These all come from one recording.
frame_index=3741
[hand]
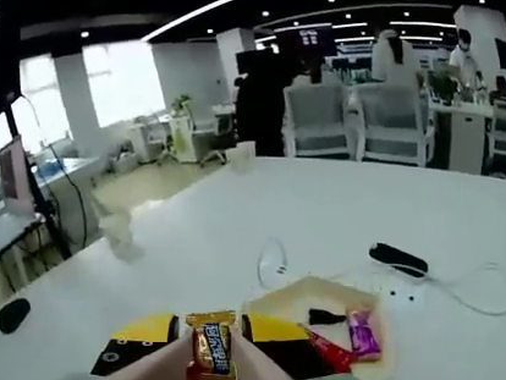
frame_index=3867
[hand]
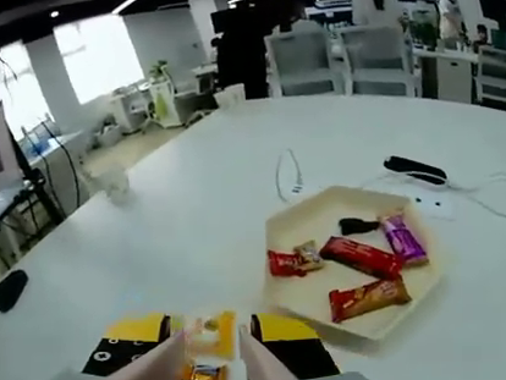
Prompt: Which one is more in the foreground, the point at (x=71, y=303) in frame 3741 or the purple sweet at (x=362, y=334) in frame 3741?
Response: purple sweet at (x=362, y=334) in frame 3741

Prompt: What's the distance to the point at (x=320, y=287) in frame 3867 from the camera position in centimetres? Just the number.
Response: 24.9

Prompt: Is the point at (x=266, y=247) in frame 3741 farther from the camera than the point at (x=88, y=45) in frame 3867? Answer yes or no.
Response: no

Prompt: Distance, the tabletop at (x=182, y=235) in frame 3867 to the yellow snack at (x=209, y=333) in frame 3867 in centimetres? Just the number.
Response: 18.6

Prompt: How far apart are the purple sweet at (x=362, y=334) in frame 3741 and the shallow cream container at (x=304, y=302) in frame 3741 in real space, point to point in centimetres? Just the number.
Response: 10.5

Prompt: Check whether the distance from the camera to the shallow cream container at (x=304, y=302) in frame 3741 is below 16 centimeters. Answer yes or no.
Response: no

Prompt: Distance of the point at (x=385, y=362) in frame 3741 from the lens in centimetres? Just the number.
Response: 22.8

